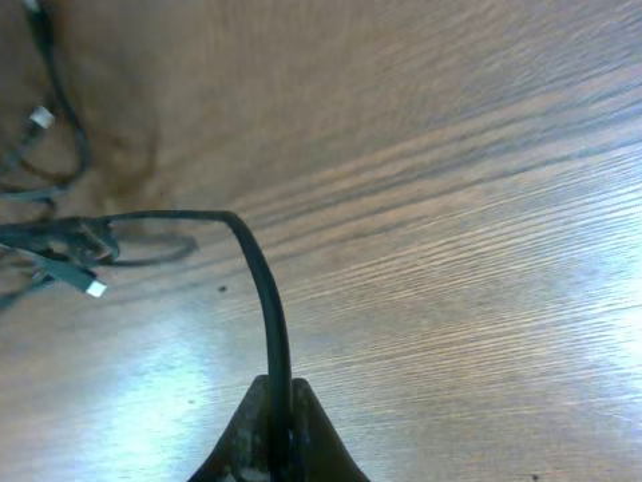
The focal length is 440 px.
[request] Guess how far the surface at [158, 28] is from the lens. Report lengths in cm. No need to be exact.
[reply] 19 cm
[request] So is the surface at [114, 42] further from the camera than 8.1 cm, would you say? Answer yes or no.
[reply] Yes
[request] Give the depth of the surface at [147, 260] relative to the camera. Report lengths in cm. No need to be exact.
[reply] 24 cm
[request] Is the surface at [446, 391] further away from the camera than the surface at [460, 131]? Answer yes or no.
[reply] Yes
